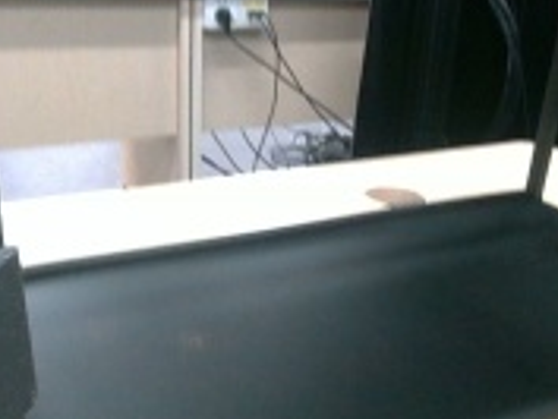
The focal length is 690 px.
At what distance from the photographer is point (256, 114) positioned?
1.655m

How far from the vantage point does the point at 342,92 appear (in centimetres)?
173.3

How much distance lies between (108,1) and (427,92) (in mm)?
682

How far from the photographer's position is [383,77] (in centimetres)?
146.3

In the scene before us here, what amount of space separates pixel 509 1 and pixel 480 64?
0.134 meters

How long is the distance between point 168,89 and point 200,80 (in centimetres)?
7.5

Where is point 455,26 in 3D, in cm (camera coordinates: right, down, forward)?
(36.9, -38.1, 141.8)

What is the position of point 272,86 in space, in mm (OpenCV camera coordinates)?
(-13, -294, 1645)

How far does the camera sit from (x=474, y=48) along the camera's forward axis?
1.420m

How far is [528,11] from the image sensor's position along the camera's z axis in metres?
1.333

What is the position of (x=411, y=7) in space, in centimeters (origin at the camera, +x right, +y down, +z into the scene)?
(27.7, -42.0, 141.9)

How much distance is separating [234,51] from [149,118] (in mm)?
246

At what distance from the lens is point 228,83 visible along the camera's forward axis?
1.596 meters

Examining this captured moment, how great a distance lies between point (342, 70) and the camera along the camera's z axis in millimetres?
1711

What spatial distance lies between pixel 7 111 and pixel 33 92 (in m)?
0.064

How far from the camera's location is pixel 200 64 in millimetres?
1523

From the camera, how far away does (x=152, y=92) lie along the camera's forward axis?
153.7cm
